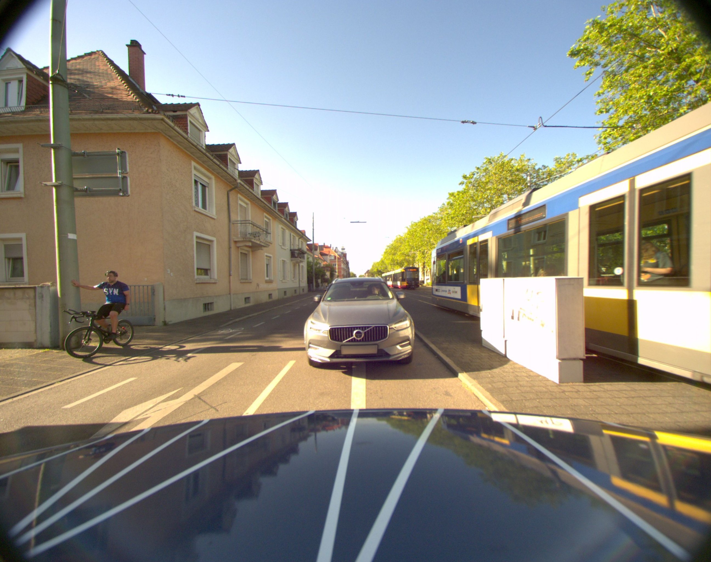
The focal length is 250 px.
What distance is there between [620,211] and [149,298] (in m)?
12.8

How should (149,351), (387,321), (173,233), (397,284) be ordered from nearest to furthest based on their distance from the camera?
(387,321) < (149,351) < (173,233) < (397,284)

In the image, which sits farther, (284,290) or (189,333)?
(284,290)

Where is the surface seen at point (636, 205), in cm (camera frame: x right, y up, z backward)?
(359, 100, -320)

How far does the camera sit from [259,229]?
15.7 meters

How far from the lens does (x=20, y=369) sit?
500 cm

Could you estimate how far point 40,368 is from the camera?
509 centimetres

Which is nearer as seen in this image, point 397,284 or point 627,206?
point 627,206

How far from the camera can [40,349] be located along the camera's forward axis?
5.78 meters

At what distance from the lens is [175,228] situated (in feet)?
32.8

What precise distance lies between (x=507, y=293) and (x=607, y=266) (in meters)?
1.30

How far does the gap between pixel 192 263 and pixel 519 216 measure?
12152mm

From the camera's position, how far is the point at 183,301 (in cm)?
1032

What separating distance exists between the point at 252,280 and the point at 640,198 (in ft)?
57.3

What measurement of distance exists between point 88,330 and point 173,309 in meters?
4.28

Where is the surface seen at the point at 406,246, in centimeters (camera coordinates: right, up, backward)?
(1313, 994, -6627)

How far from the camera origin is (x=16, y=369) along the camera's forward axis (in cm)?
499

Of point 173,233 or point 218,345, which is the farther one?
point 173,233

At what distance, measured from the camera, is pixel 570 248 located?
4.31m

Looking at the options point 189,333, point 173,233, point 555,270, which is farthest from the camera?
point 173,233

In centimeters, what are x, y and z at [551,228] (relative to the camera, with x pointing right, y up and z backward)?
(357, 102, -458)

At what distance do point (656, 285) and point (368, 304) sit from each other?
13.5ft

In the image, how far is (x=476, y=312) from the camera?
7.62 meters
